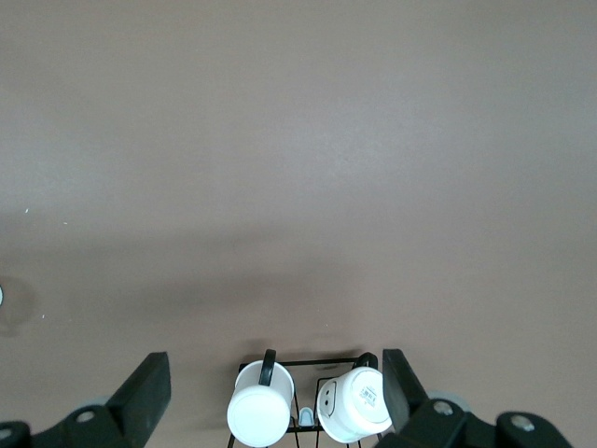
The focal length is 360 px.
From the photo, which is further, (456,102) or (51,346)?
(51,346)

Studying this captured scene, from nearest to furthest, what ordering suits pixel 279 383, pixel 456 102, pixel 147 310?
pixel 279 383 < pixel 456 102 < pixel 147 310

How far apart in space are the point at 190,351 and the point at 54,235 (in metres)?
0.306

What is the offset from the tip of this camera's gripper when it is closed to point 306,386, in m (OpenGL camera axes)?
(0.021, -0.229, -0.481)

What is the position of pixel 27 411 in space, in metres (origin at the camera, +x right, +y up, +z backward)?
(-0.497, -0.337, -0.651)

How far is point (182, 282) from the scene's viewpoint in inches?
24.50

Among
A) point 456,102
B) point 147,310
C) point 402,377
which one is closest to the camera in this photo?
point 402,377

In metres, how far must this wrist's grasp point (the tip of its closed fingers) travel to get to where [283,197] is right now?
0.453

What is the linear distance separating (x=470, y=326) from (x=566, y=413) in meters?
0.252

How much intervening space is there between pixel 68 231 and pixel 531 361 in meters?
0.844

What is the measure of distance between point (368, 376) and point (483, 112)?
453 millimetres

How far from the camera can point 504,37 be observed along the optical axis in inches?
22.51

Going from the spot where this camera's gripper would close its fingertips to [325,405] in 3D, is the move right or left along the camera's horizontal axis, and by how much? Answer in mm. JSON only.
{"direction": "right", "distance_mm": 47}

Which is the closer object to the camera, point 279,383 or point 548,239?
point 279,383

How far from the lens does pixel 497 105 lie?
0.586m

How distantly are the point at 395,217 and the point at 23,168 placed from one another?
62.5 centimetres

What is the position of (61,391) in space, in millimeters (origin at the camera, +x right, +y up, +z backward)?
(-434, -301, -647)

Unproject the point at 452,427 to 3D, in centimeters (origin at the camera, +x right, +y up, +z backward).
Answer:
(4.1, -5.4, -9.5)

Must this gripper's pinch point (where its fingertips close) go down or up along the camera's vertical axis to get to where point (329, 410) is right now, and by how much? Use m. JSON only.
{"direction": "down", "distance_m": 0.207}

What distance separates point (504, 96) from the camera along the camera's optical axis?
0.584 metres

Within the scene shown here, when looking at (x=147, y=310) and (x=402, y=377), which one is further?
(x=147, y=310)

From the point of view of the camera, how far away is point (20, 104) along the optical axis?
22.90 inches

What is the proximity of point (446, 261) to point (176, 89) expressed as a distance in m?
0.533

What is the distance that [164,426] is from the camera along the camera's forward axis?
65.5 centimetres

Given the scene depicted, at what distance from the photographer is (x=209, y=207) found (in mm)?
606

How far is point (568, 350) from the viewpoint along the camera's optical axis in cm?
64.1

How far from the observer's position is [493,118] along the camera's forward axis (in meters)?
0.588
